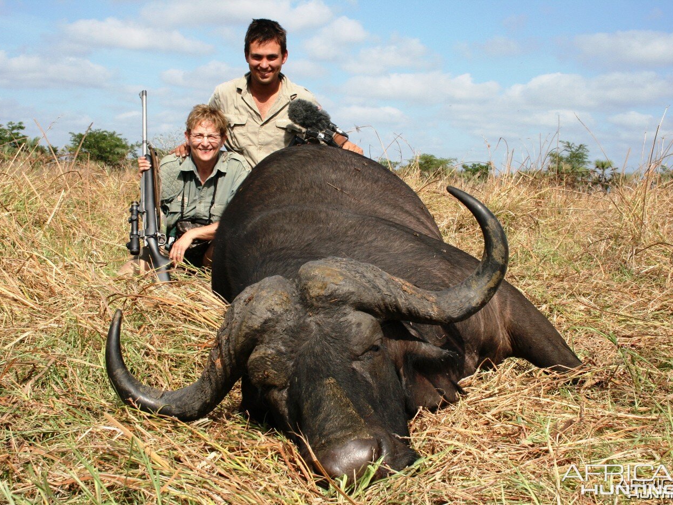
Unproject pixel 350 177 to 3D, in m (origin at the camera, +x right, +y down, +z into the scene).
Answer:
(0.11, -0.61, 5.23)

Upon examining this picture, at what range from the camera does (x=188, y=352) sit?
4.12 metres

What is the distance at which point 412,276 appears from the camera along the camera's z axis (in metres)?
3.72

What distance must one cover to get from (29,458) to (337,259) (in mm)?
1644

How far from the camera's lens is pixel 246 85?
7559mm

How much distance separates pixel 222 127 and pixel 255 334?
3973 mm

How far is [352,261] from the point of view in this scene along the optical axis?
10.3 ft

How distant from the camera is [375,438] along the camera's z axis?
2676 mm

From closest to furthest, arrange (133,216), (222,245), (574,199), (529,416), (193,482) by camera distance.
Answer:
(193,482) → (529,416) → (222,245) → (133,216) → (574,199)

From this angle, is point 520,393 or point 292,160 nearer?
point 520,393

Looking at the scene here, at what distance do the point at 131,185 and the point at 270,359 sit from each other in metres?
8.45

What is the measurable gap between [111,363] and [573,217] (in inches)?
239

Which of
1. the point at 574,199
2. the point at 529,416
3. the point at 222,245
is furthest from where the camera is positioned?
the point at 574,199

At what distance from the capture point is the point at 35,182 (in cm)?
756

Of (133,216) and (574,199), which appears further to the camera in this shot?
(574,199)

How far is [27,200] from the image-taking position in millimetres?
6677

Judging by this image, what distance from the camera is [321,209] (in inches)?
171

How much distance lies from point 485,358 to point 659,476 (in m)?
1.43

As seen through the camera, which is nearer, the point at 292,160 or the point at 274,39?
the point at 292,160

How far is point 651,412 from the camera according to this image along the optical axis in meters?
3.36

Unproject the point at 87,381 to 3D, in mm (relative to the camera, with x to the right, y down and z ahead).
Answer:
(-1431, 742, 3670)

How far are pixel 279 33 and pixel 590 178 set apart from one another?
545 centimetres

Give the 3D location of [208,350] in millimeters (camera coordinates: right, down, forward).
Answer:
(-831, 634, 4137)
